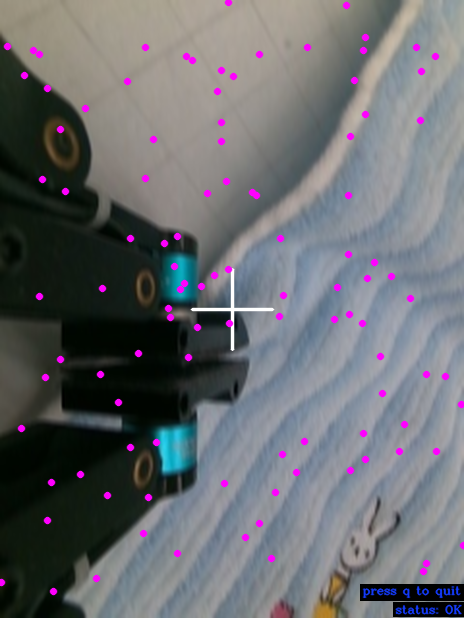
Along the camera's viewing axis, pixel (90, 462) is 6.0 centimetres out.
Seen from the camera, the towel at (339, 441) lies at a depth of 14.1 centimetres.
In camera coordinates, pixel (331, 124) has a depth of 13.5 centimetres.
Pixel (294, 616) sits 14.0 centimetres from the camera.
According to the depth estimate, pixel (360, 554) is 16.2 centimetres from the camera.
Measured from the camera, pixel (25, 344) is 9.3 centimetres away.
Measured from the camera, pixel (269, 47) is 11.9 centimetres away.
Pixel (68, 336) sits 8.1 centimetres from the camera.
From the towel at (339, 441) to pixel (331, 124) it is 10.5 centimetres.
